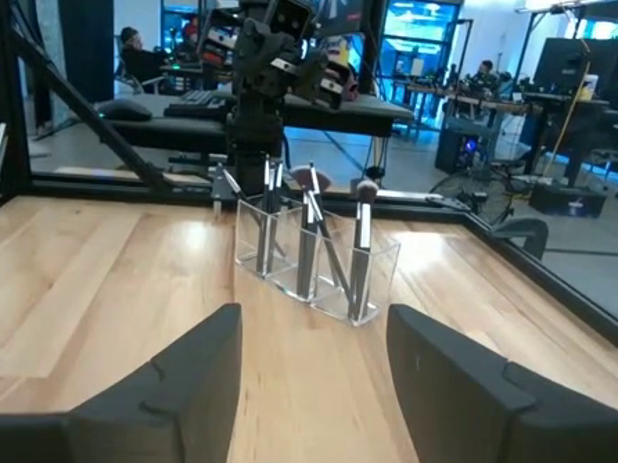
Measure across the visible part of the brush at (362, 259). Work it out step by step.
Physical size ≈ 14.9 cm
Endpoints: (358, 321), (368, 180)
Size in the image = √((368 − 358)² + (321 − 180)²) = 141 px
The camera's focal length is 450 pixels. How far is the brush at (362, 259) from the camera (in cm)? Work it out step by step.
Depth = focal length × physical size / size in the image = 450 × 14.9 / 141 = 47.6 cm
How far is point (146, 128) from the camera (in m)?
1.01
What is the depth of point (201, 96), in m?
1.24
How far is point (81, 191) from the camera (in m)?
0.70
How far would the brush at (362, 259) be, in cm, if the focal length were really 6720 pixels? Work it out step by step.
Depth = focal length × physical size / size in the image = 6720 × 14.9 / 141 = 710.1 cm
